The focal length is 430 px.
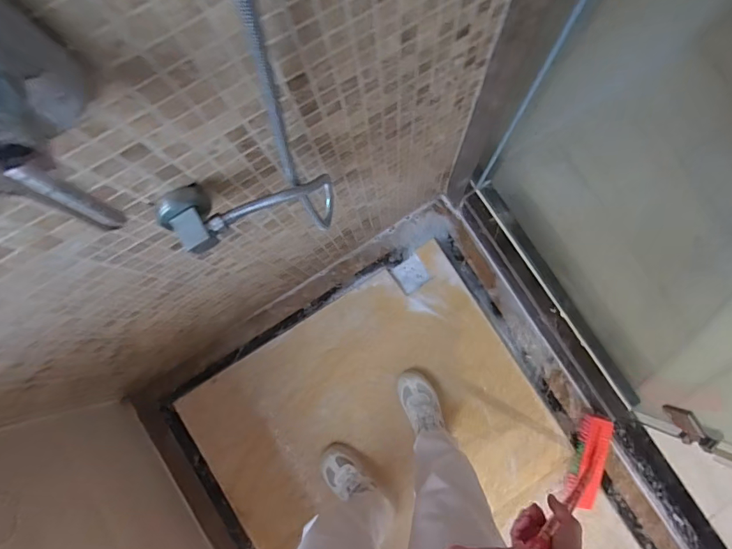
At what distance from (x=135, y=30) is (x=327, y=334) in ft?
3.294

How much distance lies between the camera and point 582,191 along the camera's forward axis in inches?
48.66

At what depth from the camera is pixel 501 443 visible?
45.93 inches

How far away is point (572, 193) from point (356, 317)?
75.8 cm

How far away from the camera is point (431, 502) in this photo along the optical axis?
0.697 meters

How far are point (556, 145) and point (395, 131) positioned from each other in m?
0.765

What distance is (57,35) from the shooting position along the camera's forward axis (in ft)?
0.957

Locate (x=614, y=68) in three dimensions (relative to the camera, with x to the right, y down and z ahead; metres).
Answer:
(0.685, -0.566, 1.108)

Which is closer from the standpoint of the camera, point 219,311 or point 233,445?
point 219,311

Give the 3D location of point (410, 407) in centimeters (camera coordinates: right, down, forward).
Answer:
(12.3, 35.5, 113.5)

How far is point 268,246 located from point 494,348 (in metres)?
0.721

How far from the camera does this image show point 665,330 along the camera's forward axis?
111.9 centimetres

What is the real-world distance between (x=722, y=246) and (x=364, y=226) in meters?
1.088

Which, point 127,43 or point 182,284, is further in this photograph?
point 182,284

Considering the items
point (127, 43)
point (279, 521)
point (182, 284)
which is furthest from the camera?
point (279, 521)

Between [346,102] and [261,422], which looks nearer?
[346,102]

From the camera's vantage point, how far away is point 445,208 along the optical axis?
1279 mm

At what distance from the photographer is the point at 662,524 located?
1098 millimetres

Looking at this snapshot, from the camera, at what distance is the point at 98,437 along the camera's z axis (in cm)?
114.0

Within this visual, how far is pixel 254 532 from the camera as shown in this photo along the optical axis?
1189 mm

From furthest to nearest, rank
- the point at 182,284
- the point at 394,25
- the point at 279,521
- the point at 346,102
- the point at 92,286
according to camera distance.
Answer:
the point at 279,521 → the point at 182,284 → the point at 92,286 → the point at 346,102 → the point at 394,25

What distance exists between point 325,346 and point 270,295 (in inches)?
8.50

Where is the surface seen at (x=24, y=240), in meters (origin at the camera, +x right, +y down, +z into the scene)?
(-0.333, -0.034, 0.460)
